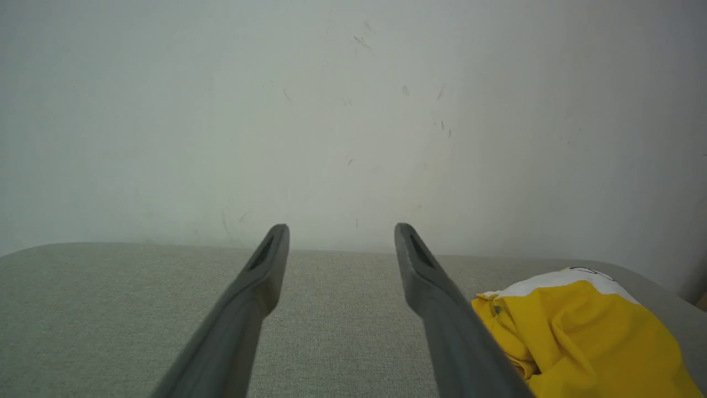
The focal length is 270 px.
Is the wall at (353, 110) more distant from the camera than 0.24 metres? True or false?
true
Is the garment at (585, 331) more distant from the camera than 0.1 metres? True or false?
true
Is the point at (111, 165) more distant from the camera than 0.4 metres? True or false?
true
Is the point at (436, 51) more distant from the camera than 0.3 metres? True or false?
true
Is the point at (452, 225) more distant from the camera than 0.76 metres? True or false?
false
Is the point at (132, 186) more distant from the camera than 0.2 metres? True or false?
true
